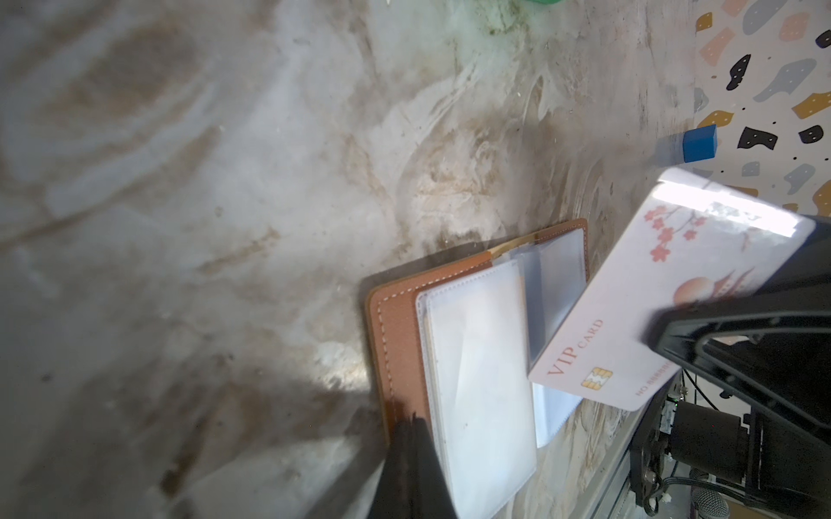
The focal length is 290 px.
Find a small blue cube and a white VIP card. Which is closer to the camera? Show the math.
Small blue cube: at (699, 139), depth ≈ 38.6 cm
White VIP card: at (705, 242), depth ≈ 9.6 cm
Depths: 9.6 < 38.6
Closer to the camera: white VIP card
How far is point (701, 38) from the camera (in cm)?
47.4
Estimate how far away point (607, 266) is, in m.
0.10
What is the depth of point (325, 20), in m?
0.08
